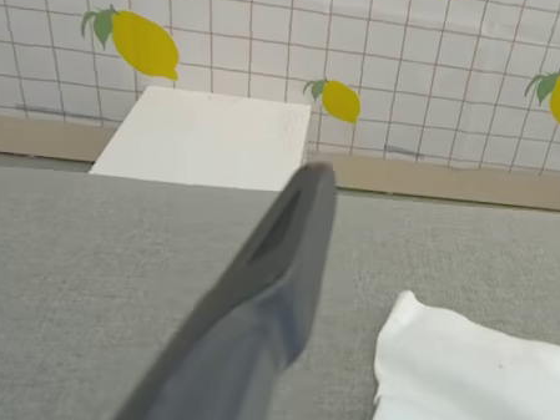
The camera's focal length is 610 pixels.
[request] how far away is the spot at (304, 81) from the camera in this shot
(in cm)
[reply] The camera is 83.9cm from the spot at (304, 81).
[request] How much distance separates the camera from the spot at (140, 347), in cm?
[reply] Estimated at 27.7cm.
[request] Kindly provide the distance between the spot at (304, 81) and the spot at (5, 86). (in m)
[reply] It comes to 0.403m.
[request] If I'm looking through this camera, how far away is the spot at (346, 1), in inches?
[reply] I'd estimate 29.8in.
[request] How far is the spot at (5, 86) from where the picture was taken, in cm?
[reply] 91.1cm.
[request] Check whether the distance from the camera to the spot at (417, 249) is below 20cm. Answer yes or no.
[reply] No.
